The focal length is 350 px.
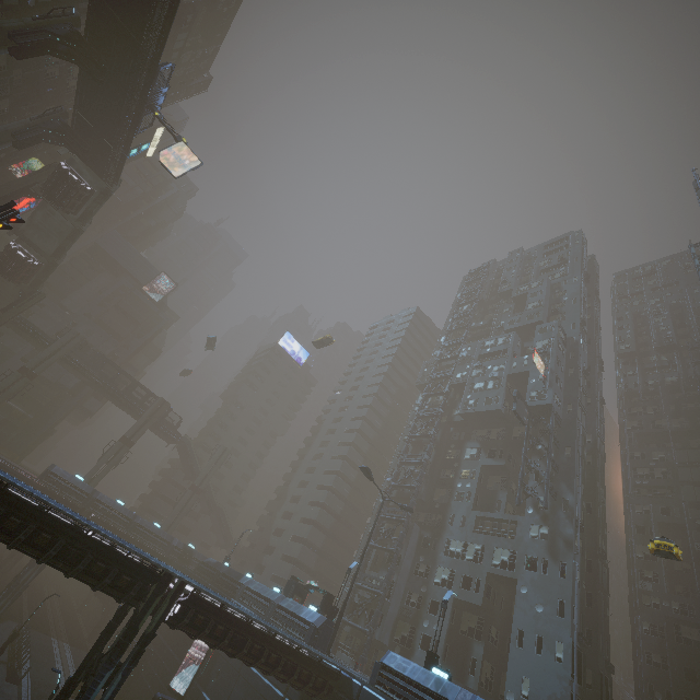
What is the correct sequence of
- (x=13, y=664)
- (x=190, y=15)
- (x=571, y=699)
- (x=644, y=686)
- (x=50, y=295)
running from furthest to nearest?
(x=50, y=295) > (x=190, y=15) > (x=644, y=686) > (x=13, y=664) > (x=571, y=699)

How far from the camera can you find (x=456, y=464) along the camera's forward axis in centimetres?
4638

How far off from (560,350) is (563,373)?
347 centimetres

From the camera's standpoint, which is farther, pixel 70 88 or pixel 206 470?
pixel 206 470

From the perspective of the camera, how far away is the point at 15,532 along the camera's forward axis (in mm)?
14578

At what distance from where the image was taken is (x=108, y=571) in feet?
52.6

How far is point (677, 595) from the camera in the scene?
4262 centimetres

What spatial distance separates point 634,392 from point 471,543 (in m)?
48.6

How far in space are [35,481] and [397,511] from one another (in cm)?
4256

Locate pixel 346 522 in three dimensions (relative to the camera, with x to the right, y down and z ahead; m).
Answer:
(-0.68, 30.62, 62.22)

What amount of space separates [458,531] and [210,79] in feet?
276

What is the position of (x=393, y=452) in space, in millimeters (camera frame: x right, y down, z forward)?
(8918, 21111, 72250)

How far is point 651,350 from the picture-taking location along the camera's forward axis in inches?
2660

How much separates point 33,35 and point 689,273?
4224 inches

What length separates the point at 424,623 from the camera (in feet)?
114

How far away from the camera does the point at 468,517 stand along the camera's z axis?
3994 cm

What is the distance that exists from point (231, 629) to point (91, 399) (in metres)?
65.5

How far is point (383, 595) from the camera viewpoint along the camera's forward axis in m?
37.3

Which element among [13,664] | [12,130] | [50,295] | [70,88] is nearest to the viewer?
[13,664]

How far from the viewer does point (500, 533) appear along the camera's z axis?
120 feet

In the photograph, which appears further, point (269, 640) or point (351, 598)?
point (351, 598)

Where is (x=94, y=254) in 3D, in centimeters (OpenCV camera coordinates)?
(-5418, -2030, 7425)

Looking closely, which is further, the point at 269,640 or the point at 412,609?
the point at 412,609
